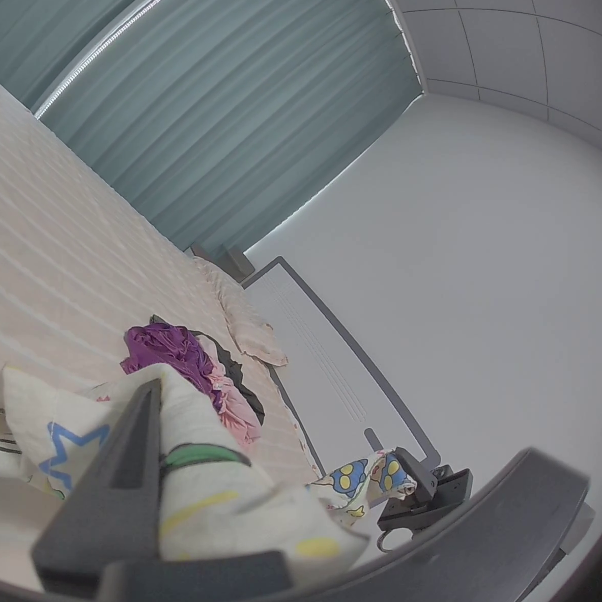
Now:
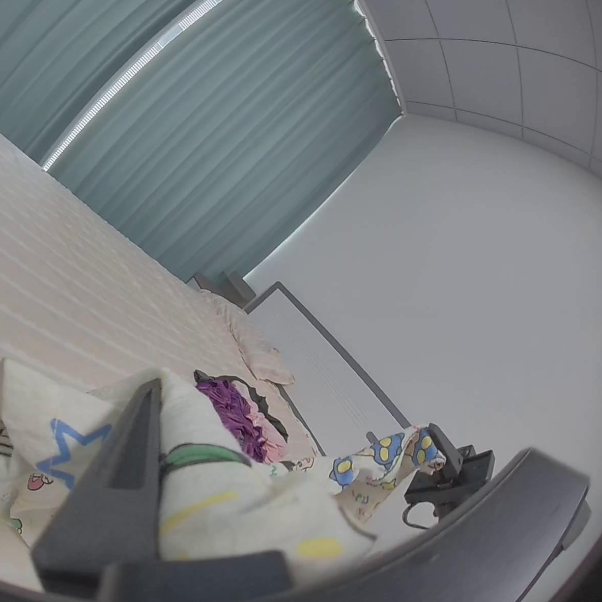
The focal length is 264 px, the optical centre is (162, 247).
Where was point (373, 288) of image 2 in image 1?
[384, 266]
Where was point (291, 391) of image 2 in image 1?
[283, 374]
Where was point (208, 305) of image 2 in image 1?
[198, 270]
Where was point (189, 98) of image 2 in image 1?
[189, 53]
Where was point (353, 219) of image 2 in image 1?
[366, 194]
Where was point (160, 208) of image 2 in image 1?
[155, 167]
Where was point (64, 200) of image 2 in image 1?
[43, 137]
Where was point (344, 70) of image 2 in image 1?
[359, 38]
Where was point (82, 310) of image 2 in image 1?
[14, 213]
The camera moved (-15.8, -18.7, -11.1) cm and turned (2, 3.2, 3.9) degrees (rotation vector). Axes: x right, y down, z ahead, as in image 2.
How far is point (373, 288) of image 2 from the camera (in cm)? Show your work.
In image 1: (384, 266)
Lens distortion: too large to triangulate
Depth by eye ≈ 134.2 cm
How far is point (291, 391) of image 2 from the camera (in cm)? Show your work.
In image 1: (283, 374)
Lens distortion: too large to triangulate
Depth by eye ≈ 132.6 cm
